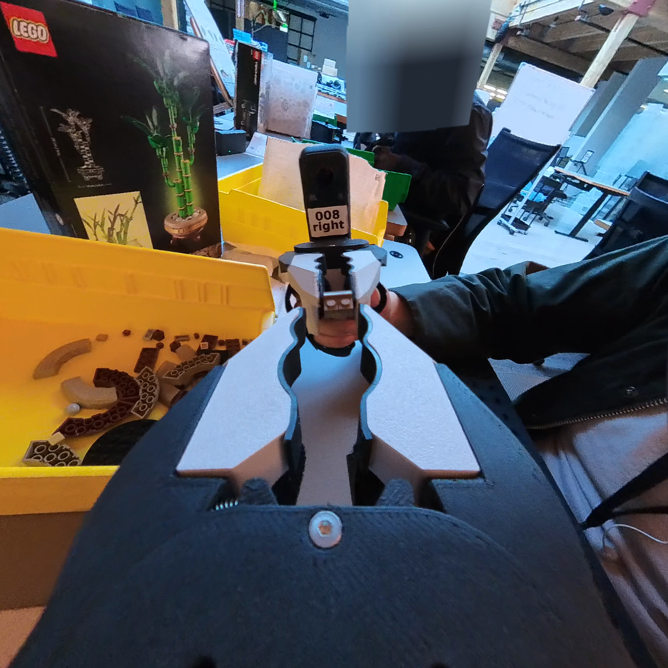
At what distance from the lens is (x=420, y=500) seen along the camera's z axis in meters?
0.065

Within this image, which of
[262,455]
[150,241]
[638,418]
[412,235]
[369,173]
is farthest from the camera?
[412,235]

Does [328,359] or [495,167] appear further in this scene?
[495,167]

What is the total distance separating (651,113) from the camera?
4.284m

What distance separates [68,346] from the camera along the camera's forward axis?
280mm

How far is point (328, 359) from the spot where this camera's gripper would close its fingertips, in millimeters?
218

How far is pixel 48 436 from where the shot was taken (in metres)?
0.227

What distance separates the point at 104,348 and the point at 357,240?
0.289 meters

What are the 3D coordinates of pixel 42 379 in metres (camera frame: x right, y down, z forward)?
(-0.269, 0.042, 0.259)

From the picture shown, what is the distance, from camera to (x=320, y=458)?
26.8 centimetres

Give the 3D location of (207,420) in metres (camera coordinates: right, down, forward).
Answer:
(-0.034, 0.023, 0.075)

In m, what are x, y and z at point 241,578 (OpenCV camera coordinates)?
(-0.015, 0.039, 0.045)

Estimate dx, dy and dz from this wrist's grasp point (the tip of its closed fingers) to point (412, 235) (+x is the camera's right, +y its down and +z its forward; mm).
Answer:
(308, -370, 940)

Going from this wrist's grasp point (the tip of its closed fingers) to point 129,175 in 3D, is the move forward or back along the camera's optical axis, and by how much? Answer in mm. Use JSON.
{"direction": "forward", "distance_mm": 155}

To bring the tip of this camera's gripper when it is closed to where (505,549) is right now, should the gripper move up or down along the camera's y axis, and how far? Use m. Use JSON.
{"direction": "down", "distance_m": 0.053}

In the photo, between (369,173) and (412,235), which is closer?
(369,173)

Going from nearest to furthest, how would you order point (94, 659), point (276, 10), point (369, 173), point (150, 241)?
point (94, 659) → point (150, 241) → point (369, 173) → point (276, 10)

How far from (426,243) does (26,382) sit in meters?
1.121

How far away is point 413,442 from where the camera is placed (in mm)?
69

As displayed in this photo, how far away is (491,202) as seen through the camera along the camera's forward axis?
108.5 centimetres

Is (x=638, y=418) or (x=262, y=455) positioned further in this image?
(x=638, y=418)

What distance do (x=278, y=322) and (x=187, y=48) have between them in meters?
0.373

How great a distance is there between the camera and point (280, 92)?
1231mm

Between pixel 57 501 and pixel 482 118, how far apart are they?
3.701ft

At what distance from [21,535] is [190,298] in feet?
0.716

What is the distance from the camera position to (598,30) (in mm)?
4678
